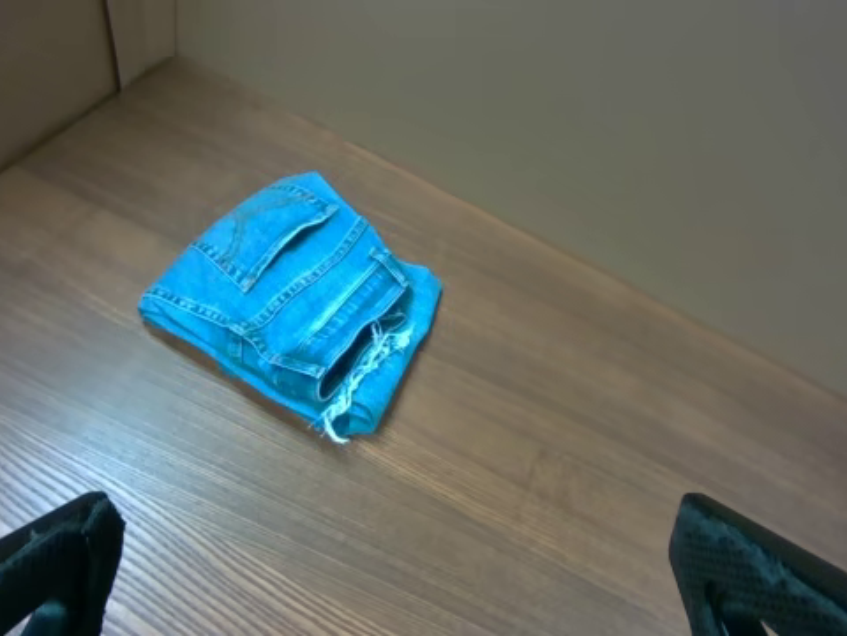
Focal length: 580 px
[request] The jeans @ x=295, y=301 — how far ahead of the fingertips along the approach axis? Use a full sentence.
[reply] The approach depth from the fingertips to the jeans @ x=295, y=301 is about 16.0 inches.
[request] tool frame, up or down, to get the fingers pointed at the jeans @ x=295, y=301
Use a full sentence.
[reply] To aim directly at the jeans @ x=295, y=301, the end effector must shift, in its own frame, down.
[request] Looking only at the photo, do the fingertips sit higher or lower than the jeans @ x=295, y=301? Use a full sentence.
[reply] In the photo, the fingertips appear lower than the jeans @ x=295, y=301.
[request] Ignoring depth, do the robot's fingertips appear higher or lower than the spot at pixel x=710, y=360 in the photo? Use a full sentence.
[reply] The robot's fingertips are lower in the photo.
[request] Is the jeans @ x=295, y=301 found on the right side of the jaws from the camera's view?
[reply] No
